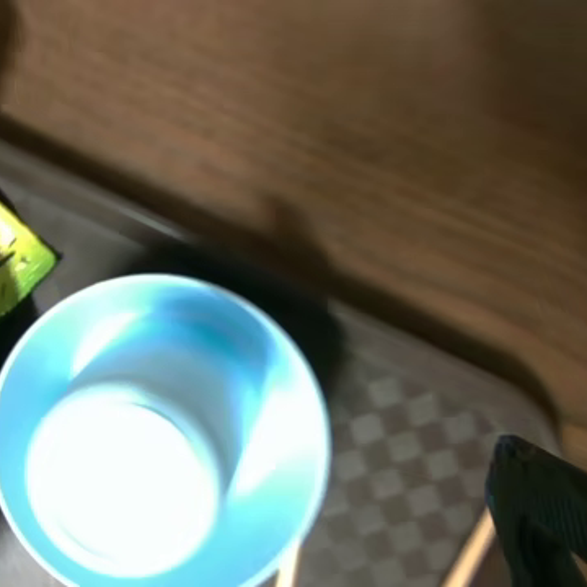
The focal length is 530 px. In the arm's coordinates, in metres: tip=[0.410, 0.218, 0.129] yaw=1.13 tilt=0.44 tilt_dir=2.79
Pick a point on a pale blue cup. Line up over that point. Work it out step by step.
Pale blue cup: at (160, 423)
Going straight down, the gripper lands at: (229, 404)
Error right in the picture ~ -0.019 m
Error up in the picture ~ 0.000 m
Picture right, in the arm's axes = (cos(yaw), sin(yaw)) = (cos(1.13), sin(1.13)) = (0.427, 0.904)
Picture up, in the arm's axes = (-sin(yaw), cos(yaw)) = (-0.904, 0.427)
Move = error right * picture right + error up * picture up = -0.019 * (0.427, 0.904) + 0.000 * (-0.904, 0.427) = (-0.008, -0.017) m
Goal = tip + move = (0.410, 0.218) + (-0.008, -0.017) = (0.402, 0.201) m
Length of the move = sqrt((-0.008)**2 + (-0.017)**2) = 0.019 m
Already lined up (within 0.02 m)? 0.019 < 0.02, so yes
